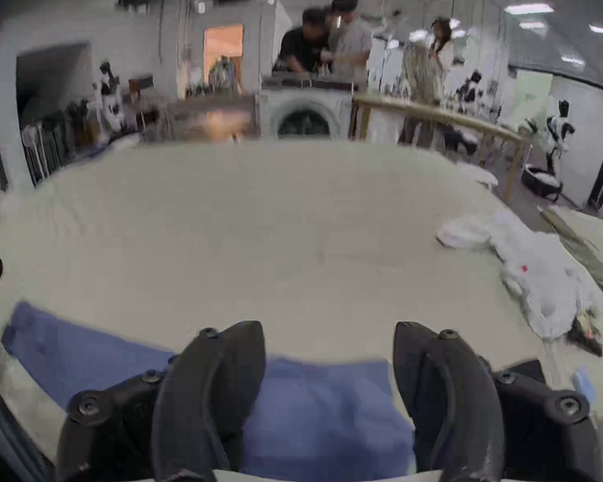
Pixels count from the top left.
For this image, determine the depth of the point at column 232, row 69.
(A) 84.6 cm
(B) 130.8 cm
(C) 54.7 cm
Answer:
B
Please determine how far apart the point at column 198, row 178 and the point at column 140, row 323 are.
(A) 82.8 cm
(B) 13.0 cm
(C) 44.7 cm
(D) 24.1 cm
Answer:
C
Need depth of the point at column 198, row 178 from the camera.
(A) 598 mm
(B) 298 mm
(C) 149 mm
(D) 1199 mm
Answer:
A
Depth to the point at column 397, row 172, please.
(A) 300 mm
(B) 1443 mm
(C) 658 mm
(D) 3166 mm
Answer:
C
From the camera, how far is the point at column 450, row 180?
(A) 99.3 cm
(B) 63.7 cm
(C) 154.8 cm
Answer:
B
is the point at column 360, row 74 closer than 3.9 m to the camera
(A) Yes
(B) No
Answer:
A
